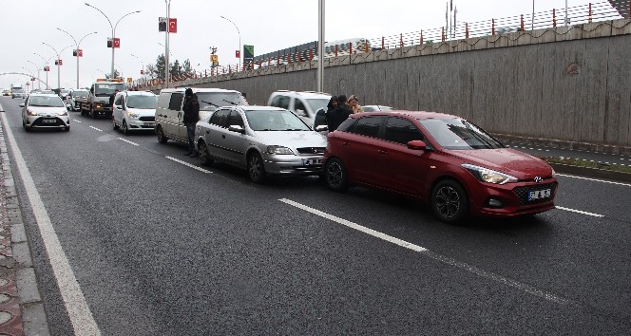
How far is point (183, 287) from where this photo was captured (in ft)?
15.6

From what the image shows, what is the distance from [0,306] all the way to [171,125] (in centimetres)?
1290

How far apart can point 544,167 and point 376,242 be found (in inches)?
110

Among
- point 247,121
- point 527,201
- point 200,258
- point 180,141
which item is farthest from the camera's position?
point 180,141

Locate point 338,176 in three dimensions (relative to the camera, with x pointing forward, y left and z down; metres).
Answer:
(9.52, -0.41, 0.14)

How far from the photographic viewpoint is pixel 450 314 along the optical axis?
4.17 meters

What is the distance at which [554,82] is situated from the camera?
21.3 m

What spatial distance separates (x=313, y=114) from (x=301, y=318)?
435 inches

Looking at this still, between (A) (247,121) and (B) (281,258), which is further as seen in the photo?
(A) (247,121)

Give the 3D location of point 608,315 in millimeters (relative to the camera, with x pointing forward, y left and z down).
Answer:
(4176, -2266, 1142)

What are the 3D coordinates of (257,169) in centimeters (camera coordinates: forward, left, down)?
(1037, 112, 3)

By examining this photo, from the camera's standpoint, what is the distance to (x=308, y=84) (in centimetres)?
3859

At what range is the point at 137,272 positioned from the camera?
509 centimetres

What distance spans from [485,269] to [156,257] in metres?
3.33

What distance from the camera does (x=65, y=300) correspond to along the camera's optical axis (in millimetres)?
4363

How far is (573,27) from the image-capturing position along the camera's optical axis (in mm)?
20438

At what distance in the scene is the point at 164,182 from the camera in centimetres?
1027

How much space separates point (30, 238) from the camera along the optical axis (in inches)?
243

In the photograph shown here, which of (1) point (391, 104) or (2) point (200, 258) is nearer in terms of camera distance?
(2) point (200, 258)

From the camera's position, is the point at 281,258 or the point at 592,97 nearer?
the point at 281,258

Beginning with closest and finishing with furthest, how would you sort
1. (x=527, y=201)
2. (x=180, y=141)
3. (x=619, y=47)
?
(x=527, y=201) → (x=180, y=141) → (x=619, y=47)

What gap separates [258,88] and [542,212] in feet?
134

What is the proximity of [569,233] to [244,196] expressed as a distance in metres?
4.93
